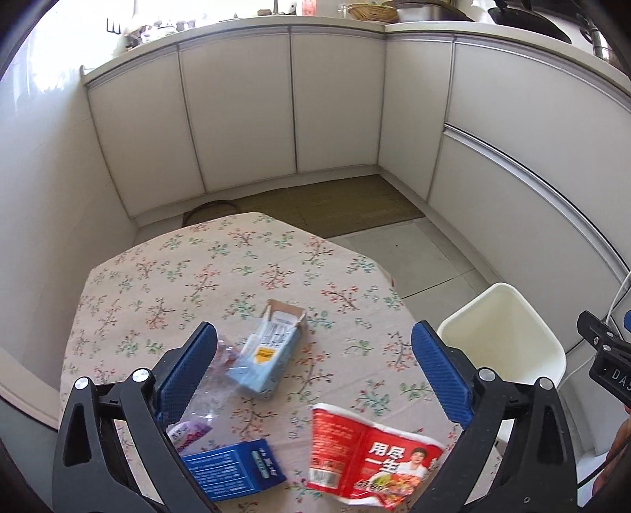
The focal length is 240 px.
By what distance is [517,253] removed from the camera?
499mm

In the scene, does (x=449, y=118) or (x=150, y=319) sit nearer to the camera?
(x=150, y=319)

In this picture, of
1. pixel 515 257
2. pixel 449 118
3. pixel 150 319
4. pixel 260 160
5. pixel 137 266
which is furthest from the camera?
pixel 260 160

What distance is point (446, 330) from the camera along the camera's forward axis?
11.90 inches

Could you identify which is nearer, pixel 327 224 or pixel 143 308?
pixel 143 308

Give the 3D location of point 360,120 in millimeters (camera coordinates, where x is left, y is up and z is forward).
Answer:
(-197, 599, 925)

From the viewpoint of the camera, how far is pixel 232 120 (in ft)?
2.53

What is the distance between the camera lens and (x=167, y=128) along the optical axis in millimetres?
686

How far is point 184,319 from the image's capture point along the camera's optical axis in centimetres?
31.6

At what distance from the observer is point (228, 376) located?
9.19 inches

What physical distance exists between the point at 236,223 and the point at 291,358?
30.2cm

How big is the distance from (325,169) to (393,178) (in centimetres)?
32.7

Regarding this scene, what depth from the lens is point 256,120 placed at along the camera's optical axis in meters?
0.80

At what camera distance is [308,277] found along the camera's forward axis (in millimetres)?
377

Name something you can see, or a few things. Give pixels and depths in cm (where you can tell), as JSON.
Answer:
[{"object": "brown mat", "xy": [335, 206], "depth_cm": 98.3}, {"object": "dark blue box", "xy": [233, 469]}, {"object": "floral table", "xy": [220, 275], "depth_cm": 37.3}, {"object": "light blue carton", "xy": [267, 350], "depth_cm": 25.9}, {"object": "red noodle wrapper", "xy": [366, 454], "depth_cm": 17.5}, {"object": "clear plastic bottle", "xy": [205, 399]}]

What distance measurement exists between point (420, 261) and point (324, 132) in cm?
64.6

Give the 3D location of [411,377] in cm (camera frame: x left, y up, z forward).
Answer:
(-11.6, -14.5, 25.4)

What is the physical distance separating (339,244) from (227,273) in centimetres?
50.7
